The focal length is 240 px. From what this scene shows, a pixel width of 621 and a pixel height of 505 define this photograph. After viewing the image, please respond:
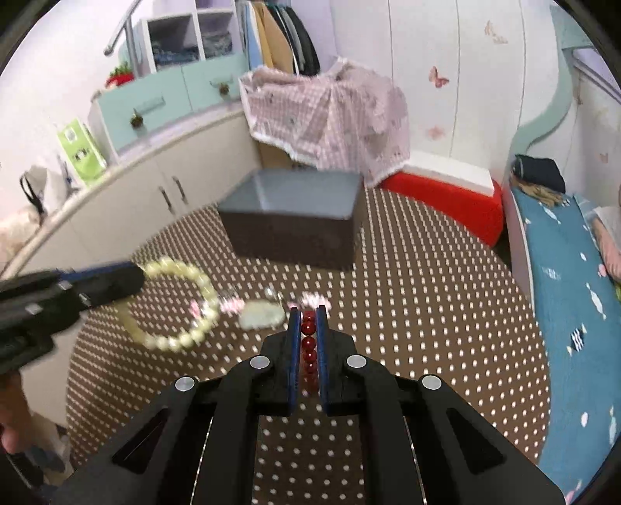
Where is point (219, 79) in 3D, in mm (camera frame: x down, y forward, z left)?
(-814, 816, 395)

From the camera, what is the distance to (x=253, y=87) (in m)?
0.865

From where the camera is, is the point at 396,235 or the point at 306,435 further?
the point at 396,235

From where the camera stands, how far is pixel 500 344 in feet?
0.509

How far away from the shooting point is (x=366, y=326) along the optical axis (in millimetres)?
199

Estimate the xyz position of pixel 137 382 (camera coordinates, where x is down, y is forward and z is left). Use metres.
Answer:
(0.122, 0.170, 0.167)

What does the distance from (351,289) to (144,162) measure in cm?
81.9

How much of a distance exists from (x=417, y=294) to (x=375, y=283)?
4.4 cm

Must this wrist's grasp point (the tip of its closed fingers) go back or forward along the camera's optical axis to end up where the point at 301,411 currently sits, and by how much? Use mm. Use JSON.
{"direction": "forward", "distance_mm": 23}

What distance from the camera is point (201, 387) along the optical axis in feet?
0.215

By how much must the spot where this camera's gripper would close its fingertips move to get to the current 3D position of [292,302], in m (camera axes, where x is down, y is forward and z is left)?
(0.005, 0.097, 0.014)

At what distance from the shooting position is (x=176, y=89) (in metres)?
0.682

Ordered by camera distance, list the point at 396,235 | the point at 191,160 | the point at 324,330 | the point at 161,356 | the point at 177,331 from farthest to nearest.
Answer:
the point at 191,160
the point at 396,235
the point at 177,331
the point at 161,356
the point at 324,330

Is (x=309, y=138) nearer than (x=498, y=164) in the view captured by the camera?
Yes

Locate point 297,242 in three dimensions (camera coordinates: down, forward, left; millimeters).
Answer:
(-15, 236, 8)

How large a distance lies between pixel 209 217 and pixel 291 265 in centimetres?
18.5

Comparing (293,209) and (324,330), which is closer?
(324,330)

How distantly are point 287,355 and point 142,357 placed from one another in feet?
0.678

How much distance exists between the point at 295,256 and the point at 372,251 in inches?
3.36

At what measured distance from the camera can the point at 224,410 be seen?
54 millimetres

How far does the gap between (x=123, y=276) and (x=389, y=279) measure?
22.4cm

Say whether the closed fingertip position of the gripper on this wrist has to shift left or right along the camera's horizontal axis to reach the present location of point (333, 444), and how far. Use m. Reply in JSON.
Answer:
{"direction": "right", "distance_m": 0.018}

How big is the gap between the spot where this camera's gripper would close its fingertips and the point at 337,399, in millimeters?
64

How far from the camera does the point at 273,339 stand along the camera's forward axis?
92mm

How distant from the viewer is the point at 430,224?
0.282 meters

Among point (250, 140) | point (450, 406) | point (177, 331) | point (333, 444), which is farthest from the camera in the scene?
point (250, 140)

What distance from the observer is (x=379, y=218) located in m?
0.303
